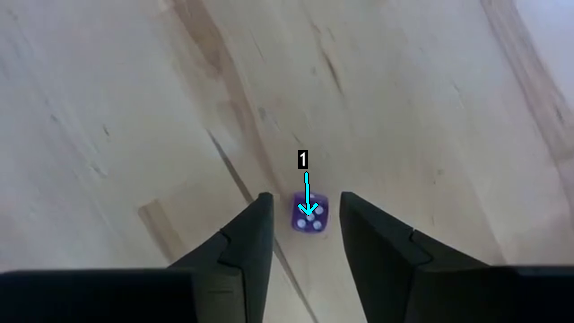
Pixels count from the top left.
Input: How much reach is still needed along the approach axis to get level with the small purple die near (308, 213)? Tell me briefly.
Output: Approx. 0.7 cm.
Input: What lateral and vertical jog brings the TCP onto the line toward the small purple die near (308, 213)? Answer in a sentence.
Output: Move 0.1 cm left and 0.6 cm down to align with the small purple die near (308, 213).
